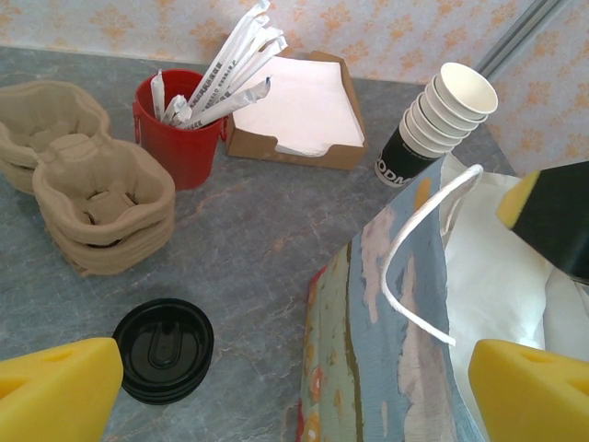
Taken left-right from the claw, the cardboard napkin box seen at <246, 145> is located 69 mm left.
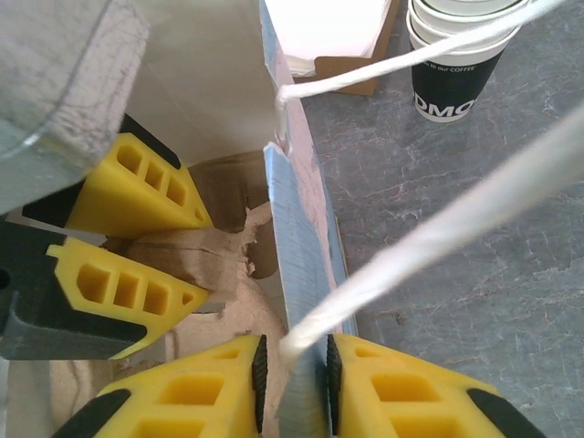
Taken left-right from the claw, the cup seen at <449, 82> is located 136 mm right.
